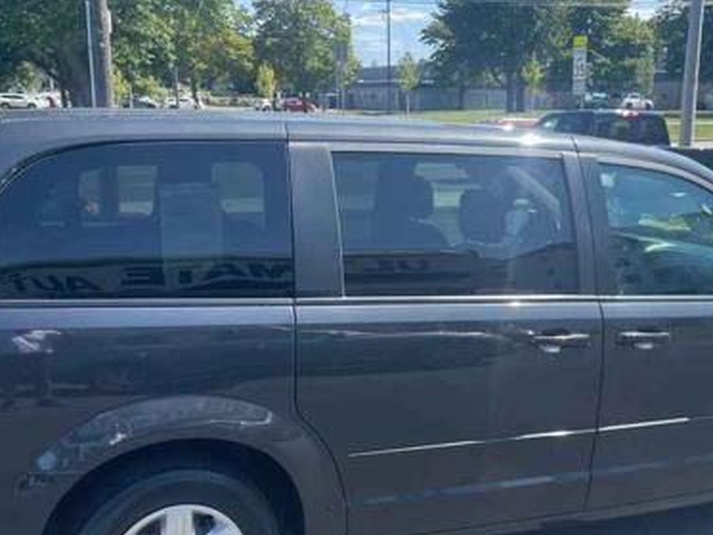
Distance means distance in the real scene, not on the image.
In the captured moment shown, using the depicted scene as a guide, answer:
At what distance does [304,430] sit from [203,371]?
415 mm

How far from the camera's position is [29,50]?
1396 inches

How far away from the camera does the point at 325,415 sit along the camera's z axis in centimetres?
330

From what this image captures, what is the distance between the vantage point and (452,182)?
372 cm

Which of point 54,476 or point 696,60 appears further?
point 696,60

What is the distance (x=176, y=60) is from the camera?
38888mm

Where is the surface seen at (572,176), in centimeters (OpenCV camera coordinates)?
(85, -35, 385)

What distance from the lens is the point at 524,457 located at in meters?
3.68

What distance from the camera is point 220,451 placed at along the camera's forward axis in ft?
10.7

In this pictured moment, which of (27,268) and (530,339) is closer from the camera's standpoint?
(27,268)

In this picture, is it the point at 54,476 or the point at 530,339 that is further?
the point at 530,339

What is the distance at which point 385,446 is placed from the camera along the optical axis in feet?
11.2

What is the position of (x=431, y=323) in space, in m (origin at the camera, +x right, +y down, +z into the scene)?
(0.26, 0.20, 3.45)

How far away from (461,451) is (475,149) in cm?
114

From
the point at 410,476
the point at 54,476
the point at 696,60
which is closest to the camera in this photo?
the point at 54,476

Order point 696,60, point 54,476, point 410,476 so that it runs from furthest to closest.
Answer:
point 696,60, point 410,476, point 54,476

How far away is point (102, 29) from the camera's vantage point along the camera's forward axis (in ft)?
55.3

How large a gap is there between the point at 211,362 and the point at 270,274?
375 mm

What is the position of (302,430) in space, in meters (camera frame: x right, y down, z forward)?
(-0.18, 0.55, 3.26)

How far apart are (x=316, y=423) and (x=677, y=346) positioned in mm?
1571

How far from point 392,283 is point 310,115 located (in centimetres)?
71

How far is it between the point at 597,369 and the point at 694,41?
52.2 ft

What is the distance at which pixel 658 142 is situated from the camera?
19.5 metres
